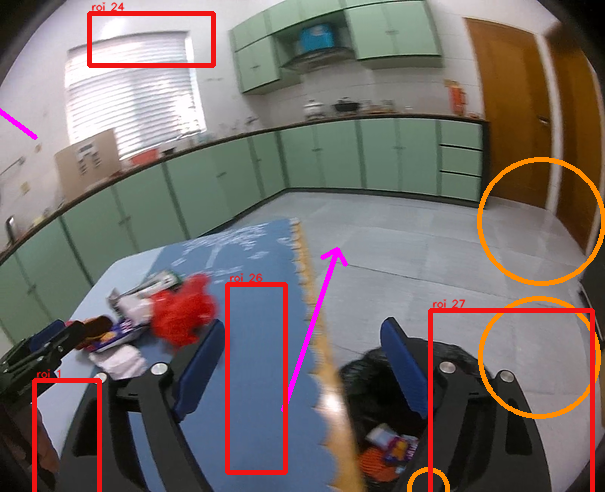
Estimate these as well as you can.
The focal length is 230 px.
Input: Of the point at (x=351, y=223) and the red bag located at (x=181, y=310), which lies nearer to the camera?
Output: The red bag located at (x=181, y=310).
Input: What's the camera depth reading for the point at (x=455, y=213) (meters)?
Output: ~1.58 meters.
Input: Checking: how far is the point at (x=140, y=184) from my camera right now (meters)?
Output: ~1.30 meters.
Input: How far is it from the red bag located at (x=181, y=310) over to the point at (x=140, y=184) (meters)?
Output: ~1.60 meters.
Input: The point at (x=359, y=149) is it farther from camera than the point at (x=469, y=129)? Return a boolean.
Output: True
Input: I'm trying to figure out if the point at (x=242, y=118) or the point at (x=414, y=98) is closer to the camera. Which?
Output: The point at (x=414, y=98).
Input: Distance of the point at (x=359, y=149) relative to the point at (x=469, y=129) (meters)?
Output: ~1.05 meters.
